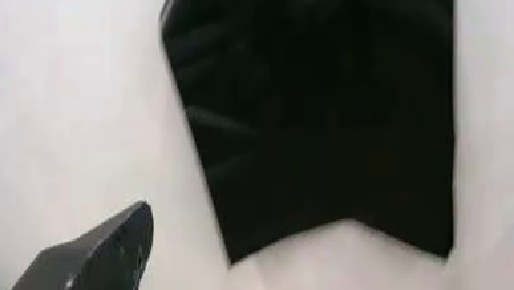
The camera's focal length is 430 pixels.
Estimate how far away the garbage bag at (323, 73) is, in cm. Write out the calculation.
Actual span ≈ 28.7 cm
Edges: (173, 73), (452, 73)
Apparent span = 452 − 173 = 279 px
Depth = focal length × actual span / apparent span = 430 × 28.7 / 279 = 44.2 cm
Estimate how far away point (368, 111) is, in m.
0.459
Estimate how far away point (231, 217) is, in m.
0.556
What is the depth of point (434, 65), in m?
0.406
